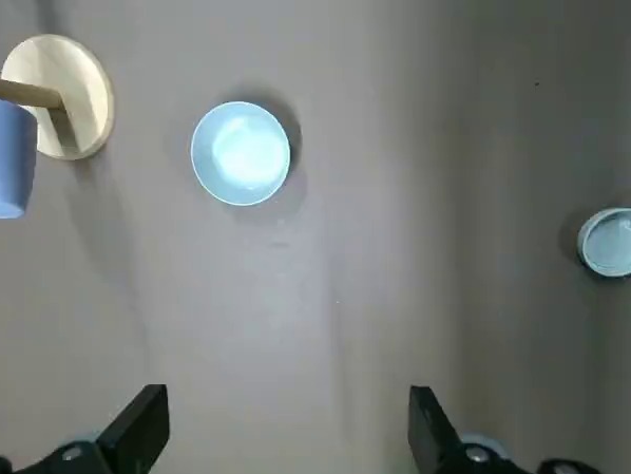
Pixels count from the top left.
[request] How far left or right of the fingertips is the white bowl at column 241, row 151 in centimeters? No need to be exact.
[reply] left 9 cm
[request] Figure out if the end effector must move up or down in its own image frame to point at the white bowl at column 241, row 151.
[reply] up
[request] fingertips to the white bowl at column 241, row 151, forward component along the tool axis only in centimeters? No need to be exact.
[reply] about 38 cm
